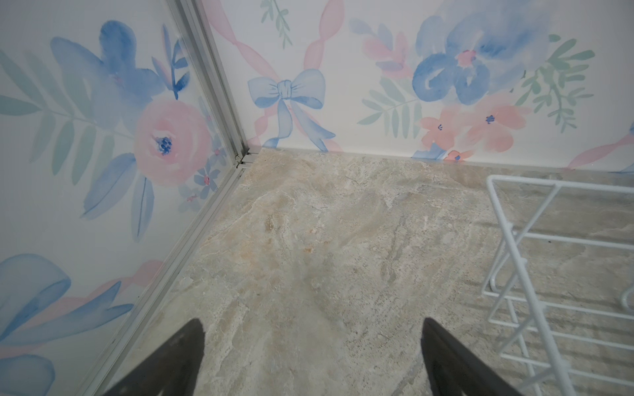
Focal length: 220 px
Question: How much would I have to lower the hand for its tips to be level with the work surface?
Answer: The tips are 146 millimeters up.

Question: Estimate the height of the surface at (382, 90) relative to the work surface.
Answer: Its height is 95 millimeters.

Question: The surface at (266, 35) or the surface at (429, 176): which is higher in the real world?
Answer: It's the surface at (266, 35).

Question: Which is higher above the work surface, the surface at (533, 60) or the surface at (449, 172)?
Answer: It's the surface at (533, 60).

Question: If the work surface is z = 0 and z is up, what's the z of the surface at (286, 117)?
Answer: It's 47 millimeters up.

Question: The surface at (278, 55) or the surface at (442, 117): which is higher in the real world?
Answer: It's the surface at (278, 55).

